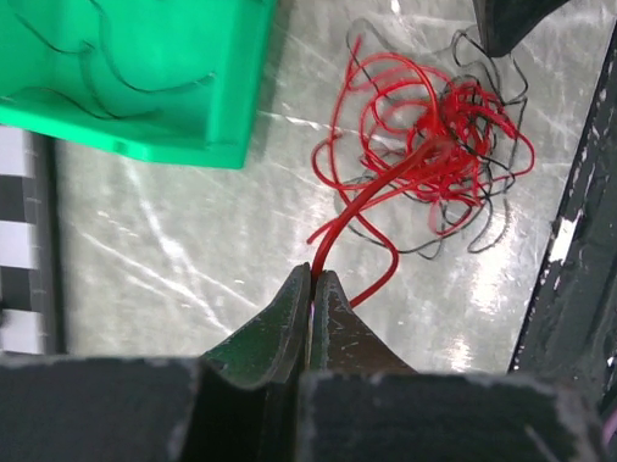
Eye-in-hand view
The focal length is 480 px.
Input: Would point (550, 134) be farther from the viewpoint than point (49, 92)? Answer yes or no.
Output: no
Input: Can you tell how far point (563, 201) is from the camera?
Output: ~299 mm
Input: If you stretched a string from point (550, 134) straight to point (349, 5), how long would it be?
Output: ~154 mm
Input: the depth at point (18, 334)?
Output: ~391 mm
